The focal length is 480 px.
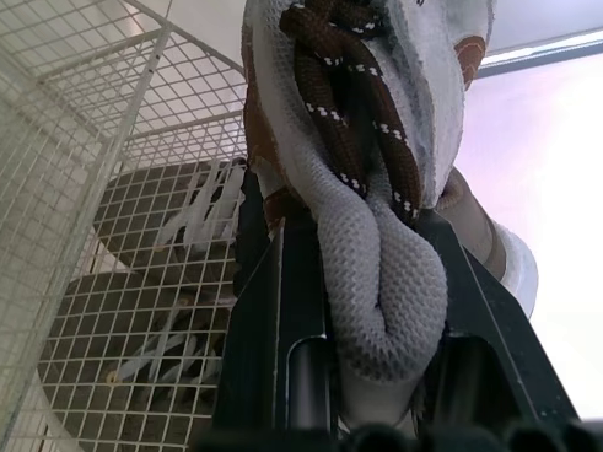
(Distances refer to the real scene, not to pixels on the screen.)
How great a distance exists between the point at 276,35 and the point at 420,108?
0.02 m

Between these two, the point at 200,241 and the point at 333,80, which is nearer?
the point at 333,80

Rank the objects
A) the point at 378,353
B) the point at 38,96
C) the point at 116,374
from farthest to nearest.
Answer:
the point at 38,96 > the point at 116,374 > the point at 378,353

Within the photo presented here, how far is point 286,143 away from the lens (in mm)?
69

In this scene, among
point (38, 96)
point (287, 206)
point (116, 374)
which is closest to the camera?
point (287, 206)

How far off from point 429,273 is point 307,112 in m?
0.03

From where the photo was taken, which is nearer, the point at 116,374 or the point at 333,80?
the point at 333,80

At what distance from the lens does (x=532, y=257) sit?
0.25m

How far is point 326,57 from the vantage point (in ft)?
0.21

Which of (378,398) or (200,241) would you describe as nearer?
(378,398)

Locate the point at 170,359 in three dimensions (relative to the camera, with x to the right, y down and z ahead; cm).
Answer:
(-6.4, 6.5, 23.8)

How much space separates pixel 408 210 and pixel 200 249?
0.712 feet

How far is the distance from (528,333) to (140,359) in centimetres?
22.0

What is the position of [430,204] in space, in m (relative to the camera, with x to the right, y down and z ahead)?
(0.019, -0.003, 0.071)

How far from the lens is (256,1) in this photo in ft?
0.24

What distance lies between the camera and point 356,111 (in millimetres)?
67

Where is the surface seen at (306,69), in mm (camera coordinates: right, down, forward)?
(1, -22, 65)

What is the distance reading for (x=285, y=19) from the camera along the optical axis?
0.07 m

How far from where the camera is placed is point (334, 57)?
0.212 feet

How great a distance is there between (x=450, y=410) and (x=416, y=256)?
0.02 metres

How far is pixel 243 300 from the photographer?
65 millimetres

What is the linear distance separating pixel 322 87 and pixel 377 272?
0.03m

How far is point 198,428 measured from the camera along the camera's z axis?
0.20 metres
